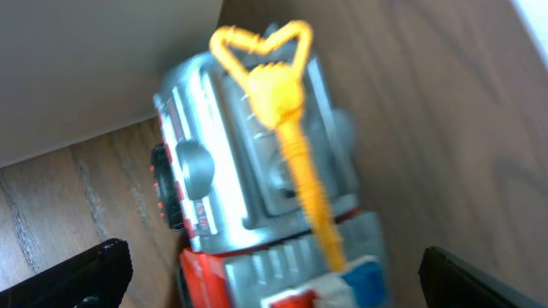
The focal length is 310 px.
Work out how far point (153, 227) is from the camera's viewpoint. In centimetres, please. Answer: approximately 12.6 centimetres
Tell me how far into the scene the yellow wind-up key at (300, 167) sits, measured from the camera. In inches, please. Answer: approximately 2.8 inches
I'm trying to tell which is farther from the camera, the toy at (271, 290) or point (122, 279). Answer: point (122, 279)
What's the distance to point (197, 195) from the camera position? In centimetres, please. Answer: approximately 7.7 centimetres
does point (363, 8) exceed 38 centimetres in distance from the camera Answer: no
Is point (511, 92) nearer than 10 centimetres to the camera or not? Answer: no
